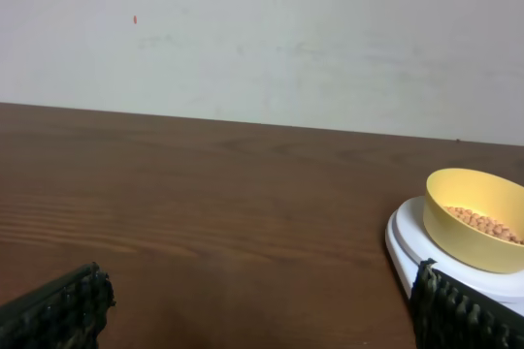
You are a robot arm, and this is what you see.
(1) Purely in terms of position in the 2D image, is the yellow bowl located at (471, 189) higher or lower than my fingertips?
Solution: higher
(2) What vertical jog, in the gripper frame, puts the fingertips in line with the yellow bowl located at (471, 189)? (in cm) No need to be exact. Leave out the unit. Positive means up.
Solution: -9
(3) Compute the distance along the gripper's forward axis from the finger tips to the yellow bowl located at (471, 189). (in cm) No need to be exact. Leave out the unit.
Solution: 23
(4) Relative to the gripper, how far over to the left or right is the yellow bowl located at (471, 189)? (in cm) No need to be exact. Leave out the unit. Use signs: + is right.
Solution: 23
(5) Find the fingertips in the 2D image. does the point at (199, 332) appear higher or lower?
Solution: lower
